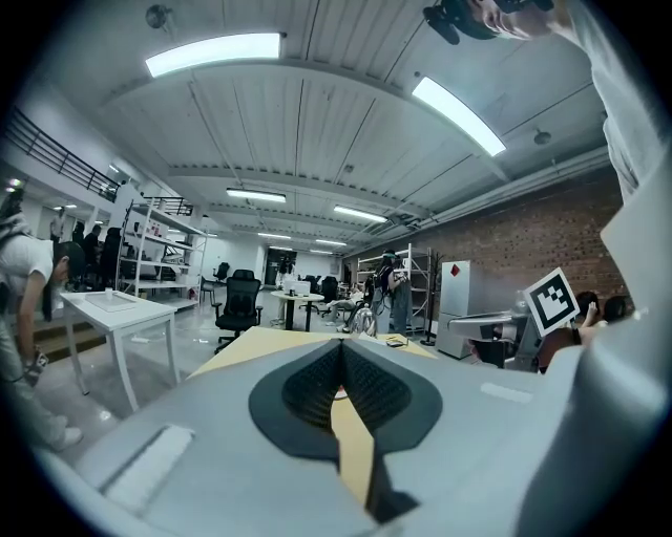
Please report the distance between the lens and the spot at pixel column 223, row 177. about 7.3 ft
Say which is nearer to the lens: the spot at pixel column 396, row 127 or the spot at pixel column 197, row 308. the spot at pixel column 396, row 127
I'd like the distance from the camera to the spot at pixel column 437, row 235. about 10.6 ft
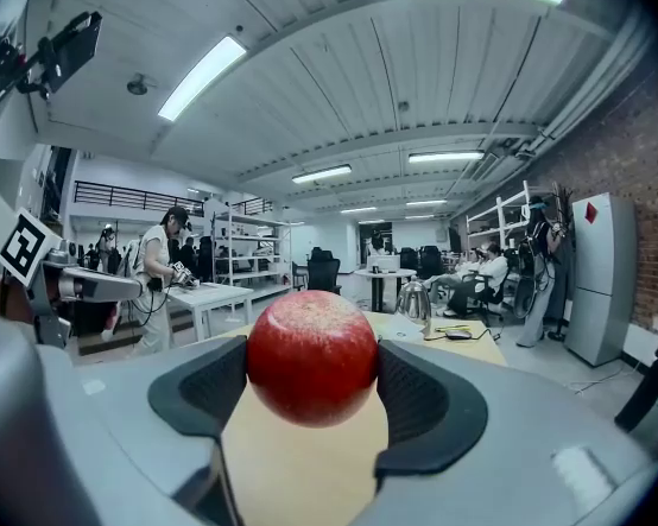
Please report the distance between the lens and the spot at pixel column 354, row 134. about 7.8 ft
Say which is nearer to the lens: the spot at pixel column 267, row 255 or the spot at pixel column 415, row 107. the spot at pixel column 415, row 107
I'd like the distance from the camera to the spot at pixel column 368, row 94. about 5.2 ft
